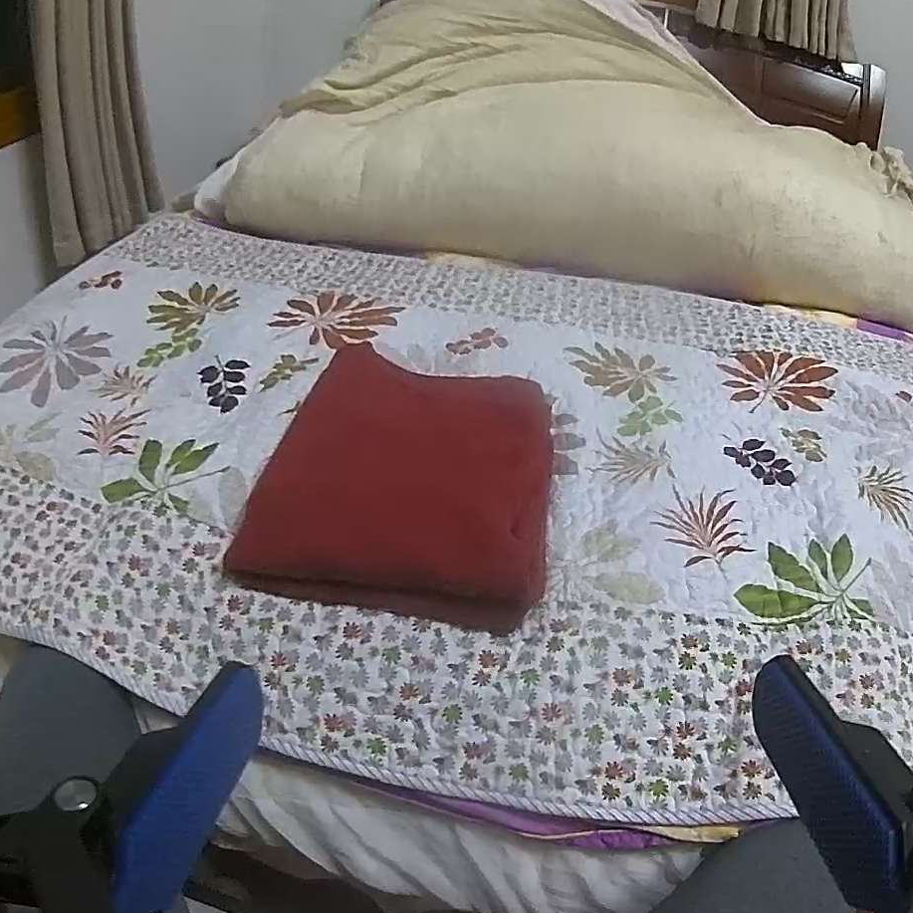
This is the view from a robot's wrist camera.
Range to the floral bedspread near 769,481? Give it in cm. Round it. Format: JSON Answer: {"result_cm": 58}
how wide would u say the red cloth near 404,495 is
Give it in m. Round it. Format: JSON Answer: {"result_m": 0.25}
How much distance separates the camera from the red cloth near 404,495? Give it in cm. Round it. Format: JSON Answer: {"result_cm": 49}
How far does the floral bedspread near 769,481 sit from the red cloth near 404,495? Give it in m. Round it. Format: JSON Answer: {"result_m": 0.36}
